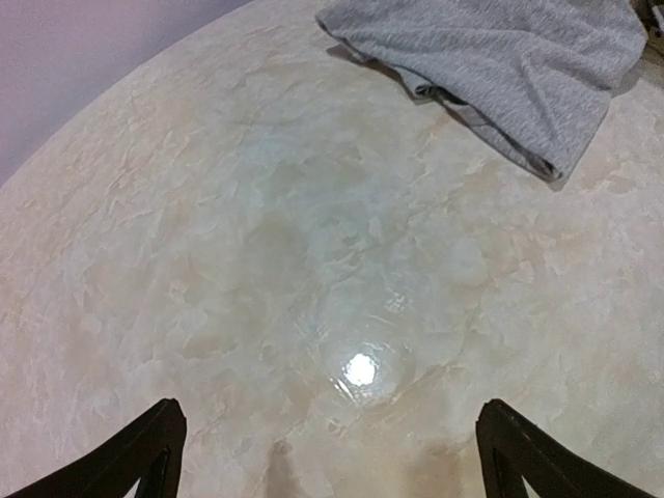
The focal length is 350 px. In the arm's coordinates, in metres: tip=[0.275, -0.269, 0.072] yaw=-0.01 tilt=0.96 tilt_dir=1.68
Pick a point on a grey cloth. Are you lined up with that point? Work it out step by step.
Grey cloth: at (529, 70)
Going straight down, the gripper lands at: (355, 427)
Offset right in the image ≈ 0.147 m
Offset up in the image ≈ 0.223 m
Image right, in the arm's axes = (cos(yaw), sin(yaw)) = (cos(-0.01), sin(-0.01)) = (1.000, -0.010)
Image up, in the arm's axes = (-sin(yaw), cos(yaw)) = (0.010, 1.000)
Move = offset right × image right + offset up × image up = 0.147 × (1.000, -0.010) + 0.223 × (0.010, 1.000) = (0.149, 0.222) m
Goal = tip + move = (0.275, -0.269) + (0.149, 0.222) = (0.424, -0.047) m
Distance to move = √(0.149² + 0.222²) = 0.267 m
Lined up (within 0.02 m)? 0.267 ≥ 0.02, so no
